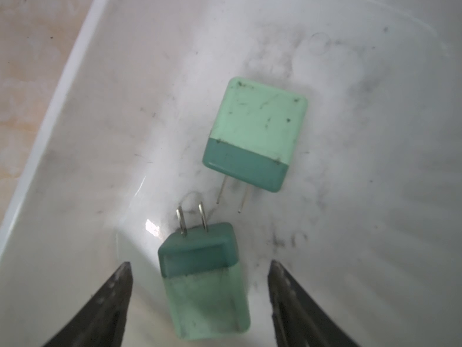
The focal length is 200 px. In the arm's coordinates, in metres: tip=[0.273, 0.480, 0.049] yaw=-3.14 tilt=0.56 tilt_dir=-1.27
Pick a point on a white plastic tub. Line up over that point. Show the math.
White plastic tub: pixel (374, 222)
Going straight down, the gripper lands at: (205, 274)
Gap right in the picture ~ 0.090 m
Gap up in the picture ~ 0.024 m
Picture right, in the arm's axes = (cos(yaw), sin(yaw)) = (cos(-3.14), sin(-3.14)) = (-1.000, -0.002)
Picture up, in the arm's axes = (-sin(yaw), cos(yaw)) = (0.002, -1.000)
Move = gap right * picture right + gap up * picture up = 0.090 * (-1.000, -0.002) + 0.024 * (0.002, -1.000) = (-0.090, -0.024) m
Target = tip + move = (0.273, 0.480) + (-0.090, -0.024) = (0.183, 0.456) m
Distance to move = sqrt((-0.090)**2 + (-0.024)**2) = 0.093 m
Lined up already (within 0.02 m)? 0.093 >= 0.02, so no
